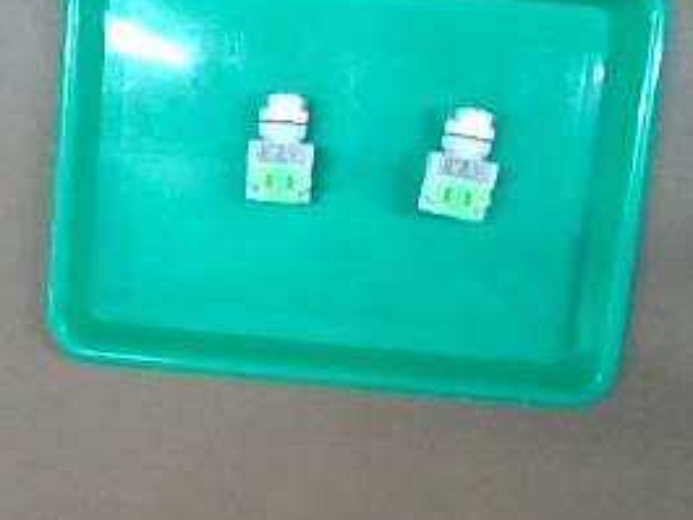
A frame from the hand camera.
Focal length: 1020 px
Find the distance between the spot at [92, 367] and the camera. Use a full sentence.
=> The depth of the spot at [92, 367] is 24.4 in.
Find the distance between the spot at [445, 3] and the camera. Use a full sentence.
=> The depth of the spot at [445, 3] is 23.7 in.
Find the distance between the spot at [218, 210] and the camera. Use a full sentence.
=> The depth of the spot at [218, 210] is 24.0 in.
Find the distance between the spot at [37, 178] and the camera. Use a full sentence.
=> The depth of the spot at [37, 178] is 23.6 in.
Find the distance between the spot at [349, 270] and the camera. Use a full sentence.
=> The depth of the spot at [349, 270] is 24.4 in.
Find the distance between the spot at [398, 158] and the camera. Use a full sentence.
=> The depth of the spot at [398, 158] is 24.1 in.
